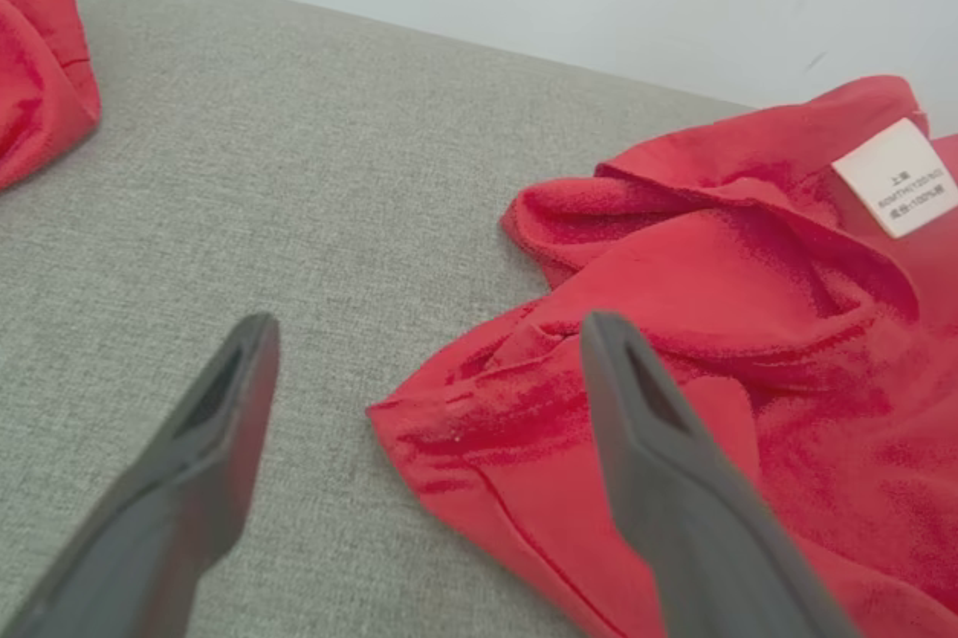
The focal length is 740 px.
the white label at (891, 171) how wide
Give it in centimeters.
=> I'd say 2.6 cm.
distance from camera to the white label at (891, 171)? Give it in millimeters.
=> I'd estimate 225 mm.
